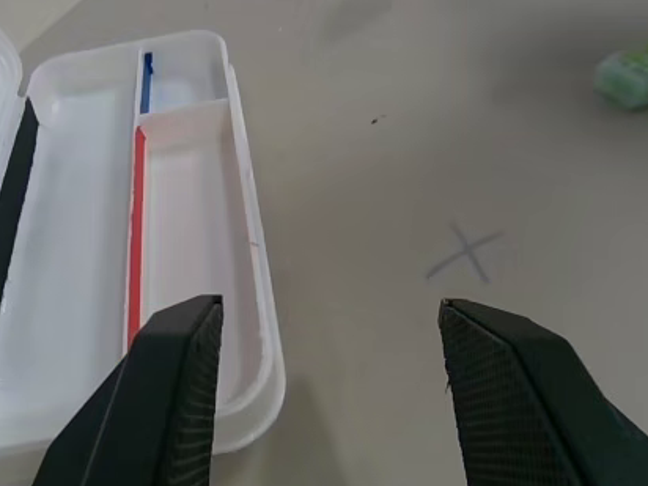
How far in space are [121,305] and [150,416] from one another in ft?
0.445

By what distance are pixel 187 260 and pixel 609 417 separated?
6.18 inches

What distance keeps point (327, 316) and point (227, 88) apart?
0.123 metres

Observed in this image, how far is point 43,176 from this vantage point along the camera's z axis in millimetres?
244

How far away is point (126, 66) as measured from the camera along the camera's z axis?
28.5 cm

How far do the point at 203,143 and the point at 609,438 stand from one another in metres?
0.207

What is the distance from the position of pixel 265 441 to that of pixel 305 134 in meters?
0.130

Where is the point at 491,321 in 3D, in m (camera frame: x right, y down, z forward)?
(0.023, 0.011, 0.087)

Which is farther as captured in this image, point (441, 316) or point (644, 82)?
point (644, 82)

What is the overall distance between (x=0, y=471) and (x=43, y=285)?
0.073 m

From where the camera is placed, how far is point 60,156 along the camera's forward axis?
9.93 inches

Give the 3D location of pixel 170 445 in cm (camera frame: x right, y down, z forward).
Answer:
(-1.6, 2.1, 6.3)

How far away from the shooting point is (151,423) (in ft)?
0.212

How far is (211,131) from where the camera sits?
24.8cm

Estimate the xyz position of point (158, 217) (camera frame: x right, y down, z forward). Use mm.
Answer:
(-59, -9, 219)

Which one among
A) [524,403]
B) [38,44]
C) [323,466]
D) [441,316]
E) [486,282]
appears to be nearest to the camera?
[524,403]

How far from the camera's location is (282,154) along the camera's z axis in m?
0.235

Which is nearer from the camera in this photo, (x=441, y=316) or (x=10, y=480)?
(x=441, y=316)

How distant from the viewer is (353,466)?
0.474ft

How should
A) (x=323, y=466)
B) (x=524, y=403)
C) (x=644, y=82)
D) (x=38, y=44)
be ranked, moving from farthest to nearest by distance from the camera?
(x=38, y=44)
(x=644, y=82)
(x=323, y=466)
(x=524, y=403)

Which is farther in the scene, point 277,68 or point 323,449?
point 277,68

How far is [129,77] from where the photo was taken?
0.934ft

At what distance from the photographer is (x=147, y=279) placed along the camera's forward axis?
0.200 metres
